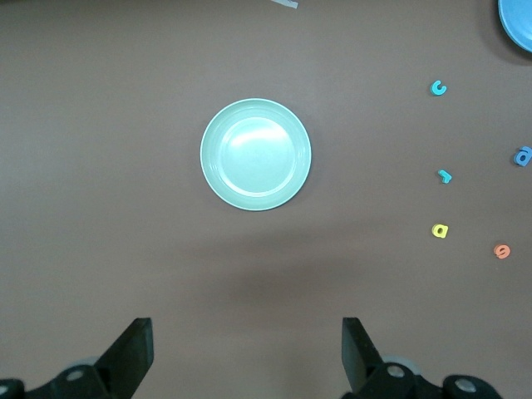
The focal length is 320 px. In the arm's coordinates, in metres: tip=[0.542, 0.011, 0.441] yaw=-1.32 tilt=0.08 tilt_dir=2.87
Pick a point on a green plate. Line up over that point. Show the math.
Green plate: pixel (255, 155)
Going straight down, the gripper lands at: (272, 200)
Error right in the image ≈ -0.030 m
Error up in the image ≈ 0.081 m
Image right, in the arm's axes = (cos(yaw), sin(yaw)) = (cos(-1.32), sin(-1.32)) = (0.248, -0.969)
Image up, in the arm's axes = (-sin(yaw), cos(yaw)) = (0.969, 0.248)
Move = error right * image right + error up * image up = -0.030 * (0.248, -0.969) + 0.081 * (0.969, 0.248) = (0.071, 0.049) m
Target = tip + move = (0.542, 0.011) + (0.071, 0.049) = (0.613, 0.060) m
Length of the move = sqrt(0.071^2 + 0.049^2) = 0.086 m
Lined up before moving (within 0.02 m)? 0.086 >= 0.02, so no
